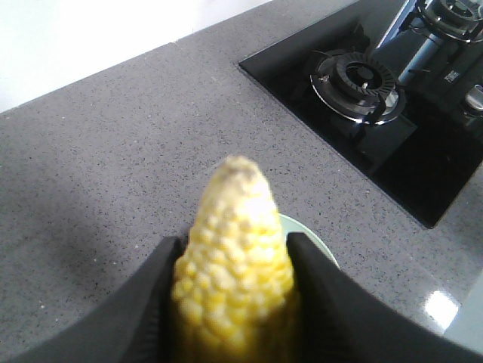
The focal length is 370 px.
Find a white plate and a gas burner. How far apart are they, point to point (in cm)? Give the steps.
White plate: at (290, 224), depth ≈ 46.1 cm
Gas burner: at (356, 86), depth ≈ 61.9 cm
Gap in the image plane ≈ 24.4 cm
Depth gap = 61.9 - 46.1 = 15.8 cm
Distance = √(gap in the image plane² + depth gap²) = √(24.4² + 15.8²) = 29.1 cm
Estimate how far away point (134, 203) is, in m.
0.465
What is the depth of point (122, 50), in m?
0.581
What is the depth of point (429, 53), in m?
0.783
